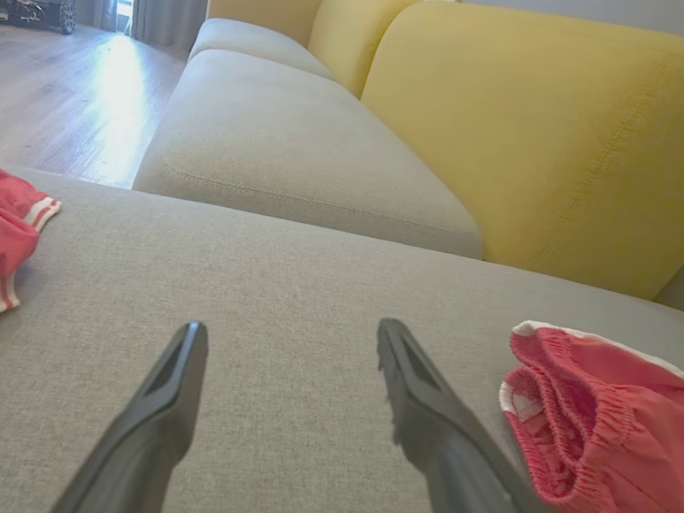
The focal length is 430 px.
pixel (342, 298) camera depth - 336 mm
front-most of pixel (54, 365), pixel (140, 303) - pixel (54, 365)
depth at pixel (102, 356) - 215 mm
